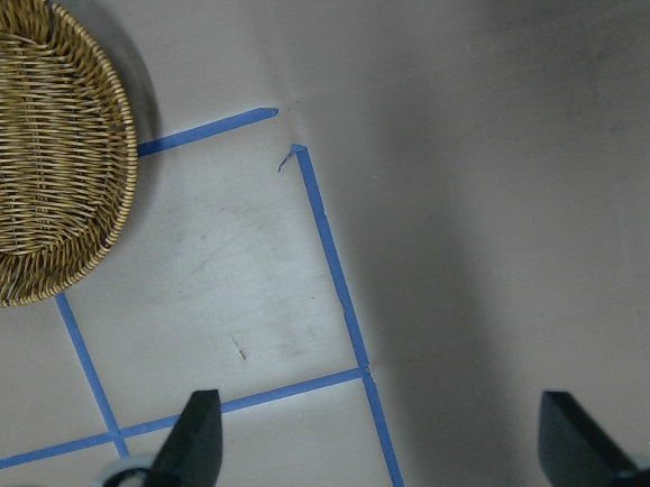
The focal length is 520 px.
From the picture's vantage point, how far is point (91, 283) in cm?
43.8

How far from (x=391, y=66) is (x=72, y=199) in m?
0.274

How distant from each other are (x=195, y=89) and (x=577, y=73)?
296 millimetres

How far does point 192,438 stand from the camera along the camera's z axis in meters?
0.122

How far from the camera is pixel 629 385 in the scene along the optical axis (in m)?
0.452

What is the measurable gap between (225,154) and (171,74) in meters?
0.073

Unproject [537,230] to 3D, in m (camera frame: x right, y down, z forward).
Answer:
(0.173, -0.011, 0.425)

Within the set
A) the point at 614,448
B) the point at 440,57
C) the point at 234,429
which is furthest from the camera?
the point at 234,429

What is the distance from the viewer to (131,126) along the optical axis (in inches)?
14.73

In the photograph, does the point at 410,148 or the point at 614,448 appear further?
the point at 410,148

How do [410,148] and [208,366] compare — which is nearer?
[410,148]

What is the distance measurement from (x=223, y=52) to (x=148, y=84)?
6.4 cm

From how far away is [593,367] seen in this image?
0.449 metres

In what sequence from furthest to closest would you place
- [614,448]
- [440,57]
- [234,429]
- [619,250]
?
[234,429] → [619,250] → [440,57] → [614,448]

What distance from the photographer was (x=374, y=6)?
0.391 metres

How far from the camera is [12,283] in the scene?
417 millimetres

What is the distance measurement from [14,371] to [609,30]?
1.847ft

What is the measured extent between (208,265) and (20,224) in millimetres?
155

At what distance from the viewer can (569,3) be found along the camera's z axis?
0.389m

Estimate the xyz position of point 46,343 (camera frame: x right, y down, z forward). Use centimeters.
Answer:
(-24.0, 8.7, 45.0)

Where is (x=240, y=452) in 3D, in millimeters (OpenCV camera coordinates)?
(-75, 188, 469)

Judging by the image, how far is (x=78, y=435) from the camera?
46.8cm
